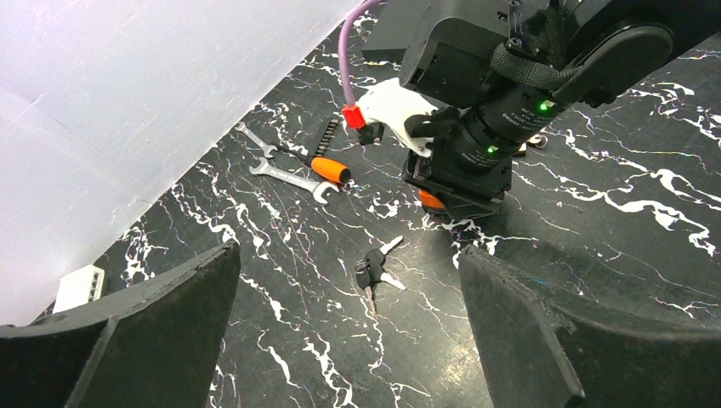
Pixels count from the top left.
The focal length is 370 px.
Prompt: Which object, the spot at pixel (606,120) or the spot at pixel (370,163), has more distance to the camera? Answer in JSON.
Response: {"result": "spot at pixel (370,163)"}

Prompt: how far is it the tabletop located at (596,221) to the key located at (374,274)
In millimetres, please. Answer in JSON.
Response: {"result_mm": 241}

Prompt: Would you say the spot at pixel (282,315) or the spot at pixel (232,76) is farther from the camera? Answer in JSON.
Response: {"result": "spot at pixel (232,76)"}

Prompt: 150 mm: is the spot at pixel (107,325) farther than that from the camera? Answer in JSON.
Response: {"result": false}

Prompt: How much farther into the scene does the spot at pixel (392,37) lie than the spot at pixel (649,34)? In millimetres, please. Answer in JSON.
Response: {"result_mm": 422}

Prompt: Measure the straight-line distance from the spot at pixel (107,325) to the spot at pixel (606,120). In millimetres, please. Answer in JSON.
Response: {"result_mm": 508}

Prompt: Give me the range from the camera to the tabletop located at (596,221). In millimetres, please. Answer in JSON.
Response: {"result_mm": 374}

